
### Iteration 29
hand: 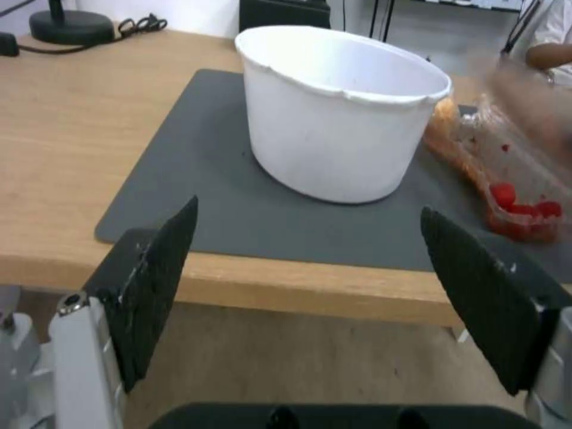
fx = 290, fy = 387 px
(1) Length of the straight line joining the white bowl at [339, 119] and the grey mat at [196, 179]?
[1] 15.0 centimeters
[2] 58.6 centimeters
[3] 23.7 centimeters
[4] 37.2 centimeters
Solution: 1
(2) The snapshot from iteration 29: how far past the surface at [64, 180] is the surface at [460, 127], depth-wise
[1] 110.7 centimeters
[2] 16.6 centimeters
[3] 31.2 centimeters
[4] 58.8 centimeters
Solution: 2
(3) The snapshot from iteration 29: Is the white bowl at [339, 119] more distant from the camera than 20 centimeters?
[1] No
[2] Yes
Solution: 2

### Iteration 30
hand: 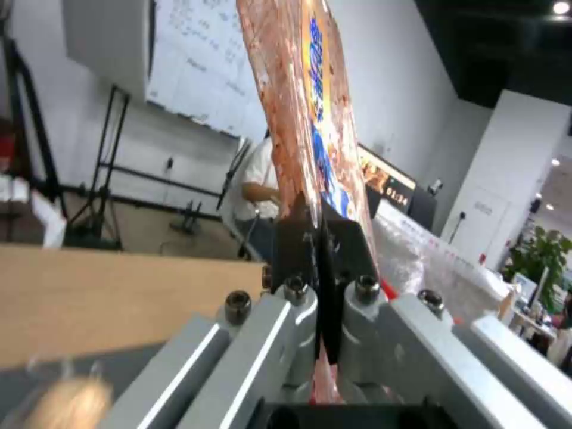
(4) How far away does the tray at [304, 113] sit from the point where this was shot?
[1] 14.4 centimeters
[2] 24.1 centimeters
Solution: 1

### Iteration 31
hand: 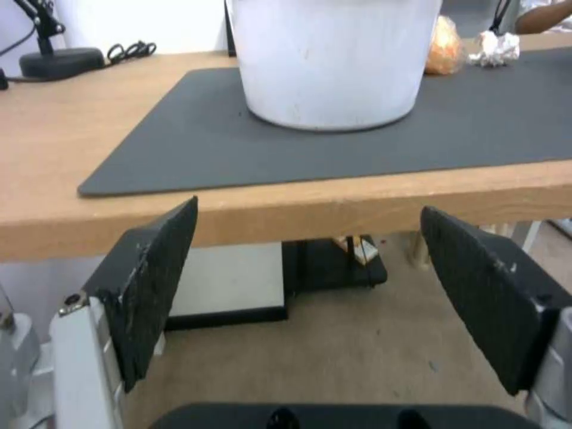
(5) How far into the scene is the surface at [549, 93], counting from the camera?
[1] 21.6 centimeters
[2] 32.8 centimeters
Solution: 2
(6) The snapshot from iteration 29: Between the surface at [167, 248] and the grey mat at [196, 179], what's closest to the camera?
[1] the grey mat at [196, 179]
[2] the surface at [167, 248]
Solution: 2
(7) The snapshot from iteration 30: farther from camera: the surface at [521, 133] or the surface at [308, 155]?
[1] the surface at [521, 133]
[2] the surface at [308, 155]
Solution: 1
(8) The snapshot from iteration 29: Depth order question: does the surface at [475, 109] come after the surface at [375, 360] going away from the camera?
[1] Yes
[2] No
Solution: 2
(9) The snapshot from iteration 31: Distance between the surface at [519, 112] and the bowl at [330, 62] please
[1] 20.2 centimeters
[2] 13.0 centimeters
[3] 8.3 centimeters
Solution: 1
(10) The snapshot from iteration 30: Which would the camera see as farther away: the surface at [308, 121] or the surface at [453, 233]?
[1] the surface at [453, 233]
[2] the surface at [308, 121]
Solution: 1
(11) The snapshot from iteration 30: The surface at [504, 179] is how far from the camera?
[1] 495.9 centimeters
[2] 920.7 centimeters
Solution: 1
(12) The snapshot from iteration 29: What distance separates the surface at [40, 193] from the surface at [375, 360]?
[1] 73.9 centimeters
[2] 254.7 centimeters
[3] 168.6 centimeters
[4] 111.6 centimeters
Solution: 4
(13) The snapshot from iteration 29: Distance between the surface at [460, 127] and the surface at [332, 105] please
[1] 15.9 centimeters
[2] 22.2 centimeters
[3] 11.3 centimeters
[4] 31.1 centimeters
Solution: 4
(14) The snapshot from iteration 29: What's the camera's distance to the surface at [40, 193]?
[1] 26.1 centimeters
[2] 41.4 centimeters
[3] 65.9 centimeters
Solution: 1
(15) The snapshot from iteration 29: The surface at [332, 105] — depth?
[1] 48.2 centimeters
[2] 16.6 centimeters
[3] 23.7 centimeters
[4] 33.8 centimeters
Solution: 3
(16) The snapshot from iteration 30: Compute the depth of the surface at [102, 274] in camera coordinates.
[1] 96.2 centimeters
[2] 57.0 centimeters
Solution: 2
